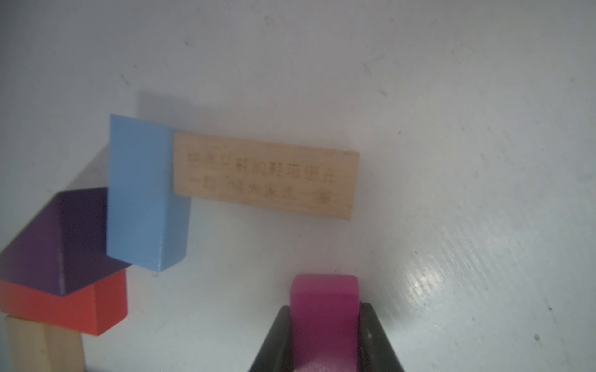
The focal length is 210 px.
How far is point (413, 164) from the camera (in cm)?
8.2
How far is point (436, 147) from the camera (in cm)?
8.0
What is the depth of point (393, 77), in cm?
7.8
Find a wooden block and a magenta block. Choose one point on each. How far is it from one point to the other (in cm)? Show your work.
Wooden block: at (288, 177), depth ≈ 7.3 cm
Magenta block: at (323, 296), depth ≈ 7.7 cm
Difference across the image ≈ 4.3 cm
Depth difference = 7.7 - 7.3 = 0.4 cm
Total distance = √(difference across the image² + depth difference²) = √(4.3² + 0.4²) = 4.3 cm
